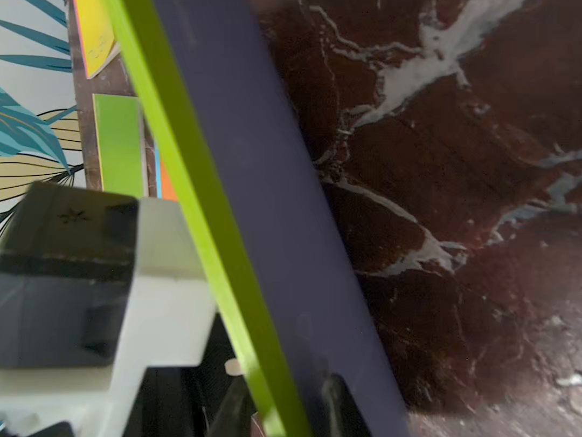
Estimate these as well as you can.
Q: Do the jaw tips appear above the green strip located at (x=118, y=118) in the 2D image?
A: No.
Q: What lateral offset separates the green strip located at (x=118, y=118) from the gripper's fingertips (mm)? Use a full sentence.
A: The sideways correction needed to align the end effector with the green strip located at (x=118, y=118) is 185 millimetres left.
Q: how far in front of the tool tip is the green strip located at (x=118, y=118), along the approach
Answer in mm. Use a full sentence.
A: Looking down the gripper's axis, the fingertips are behind the green strip located at (x=118, y=118) by 322 millimetres.
